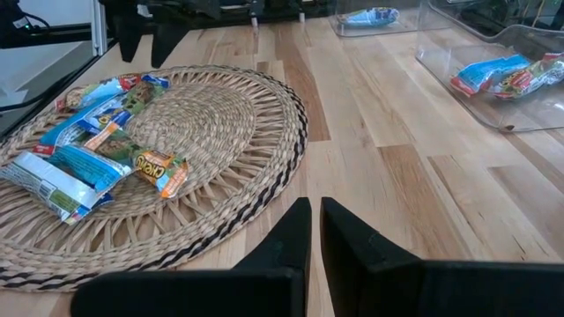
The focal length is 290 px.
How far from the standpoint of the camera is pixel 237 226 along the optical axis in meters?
0.23

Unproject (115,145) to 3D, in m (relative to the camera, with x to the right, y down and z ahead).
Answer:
(-0.177, -0.014, 0.292)

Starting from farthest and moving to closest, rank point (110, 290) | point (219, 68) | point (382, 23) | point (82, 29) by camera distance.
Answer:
1. point (82, 29)
2. point (382, 23)
3. point (219, 68)
4. point (110, 290)

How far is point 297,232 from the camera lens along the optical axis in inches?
2.89

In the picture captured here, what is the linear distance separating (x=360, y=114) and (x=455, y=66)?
0.637 ft

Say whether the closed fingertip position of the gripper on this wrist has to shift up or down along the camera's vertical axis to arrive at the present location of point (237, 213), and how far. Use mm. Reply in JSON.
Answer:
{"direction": "down", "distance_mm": 28}

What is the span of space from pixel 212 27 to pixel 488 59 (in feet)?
1.80

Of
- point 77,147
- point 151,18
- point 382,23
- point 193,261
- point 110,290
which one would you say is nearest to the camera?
point 110,290

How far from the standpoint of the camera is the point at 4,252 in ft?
0.76

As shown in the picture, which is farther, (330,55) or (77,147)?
(330,55)

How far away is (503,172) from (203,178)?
0.28 metres

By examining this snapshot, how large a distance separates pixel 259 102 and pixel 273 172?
0.447 ft

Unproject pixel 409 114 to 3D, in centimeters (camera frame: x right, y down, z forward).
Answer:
(14.8, -5.3, 34.1)

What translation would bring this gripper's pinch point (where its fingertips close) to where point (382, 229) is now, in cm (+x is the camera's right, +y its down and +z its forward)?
(6.7, 3.8, 11.8)

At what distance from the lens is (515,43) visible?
17.70 inches

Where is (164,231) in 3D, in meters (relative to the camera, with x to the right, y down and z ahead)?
(-0.101, 0.060, 0.236)

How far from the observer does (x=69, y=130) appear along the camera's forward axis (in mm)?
321

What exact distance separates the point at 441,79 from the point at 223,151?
0.32m

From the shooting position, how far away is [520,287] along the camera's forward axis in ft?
0.11

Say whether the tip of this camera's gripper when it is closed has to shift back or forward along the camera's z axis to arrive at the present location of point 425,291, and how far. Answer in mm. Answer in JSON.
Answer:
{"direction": "back", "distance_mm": 72}

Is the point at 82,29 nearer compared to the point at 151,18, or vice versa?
the point at 151,18

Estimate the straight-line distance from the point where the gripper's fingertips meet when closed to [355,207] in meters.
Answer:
0.15

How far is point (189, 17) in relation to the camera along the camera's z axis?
371 mm

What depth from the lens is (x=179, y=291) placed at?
0.04 m

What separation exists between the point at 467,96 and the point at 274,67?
28.1 cm

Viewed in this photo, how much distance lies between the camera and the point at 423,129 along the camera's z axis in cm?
31.9

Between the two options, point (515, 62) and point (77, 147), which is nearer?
point (77, 147)
